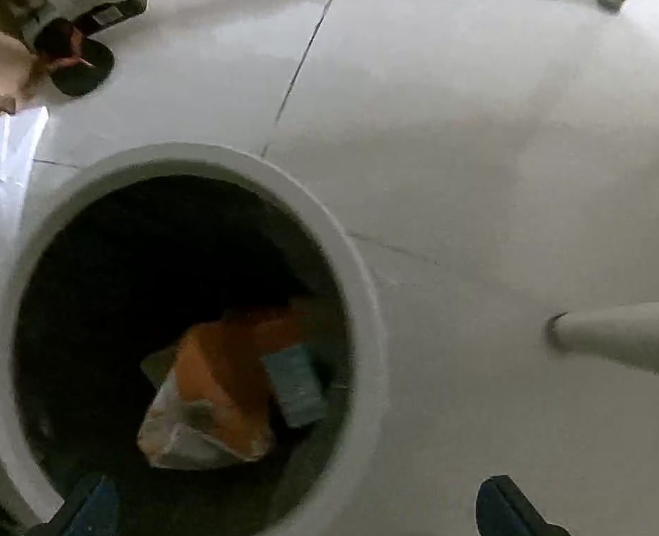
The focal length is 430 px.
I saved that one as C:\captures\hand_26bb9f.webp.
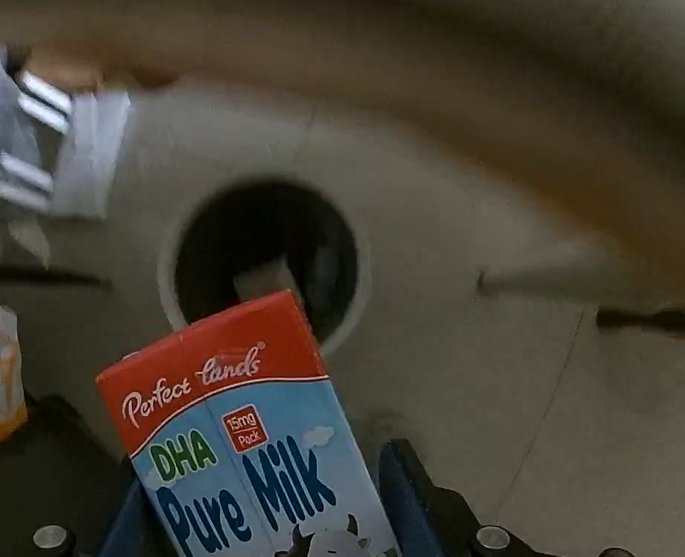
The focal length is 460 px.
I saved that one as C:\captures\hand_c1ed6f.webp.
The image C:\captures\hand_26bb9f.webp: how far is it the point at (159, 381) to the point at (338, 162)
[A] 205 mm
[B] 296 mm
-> B
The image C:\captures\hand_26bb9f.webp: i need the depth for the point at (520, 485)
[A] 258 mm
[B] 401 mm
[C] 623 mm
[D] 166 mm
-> B
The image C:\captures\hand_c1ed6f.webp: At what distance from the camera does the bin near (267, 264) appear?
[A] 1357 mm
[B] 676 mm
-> B
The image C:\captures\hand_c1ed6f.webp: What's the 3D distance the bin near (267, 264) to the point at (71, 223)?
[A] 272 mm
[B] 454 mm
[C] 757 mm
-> B
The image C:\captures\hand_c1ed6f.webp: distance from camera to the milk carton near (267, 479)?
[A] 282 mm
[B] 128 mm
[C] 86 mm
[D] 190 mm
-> C
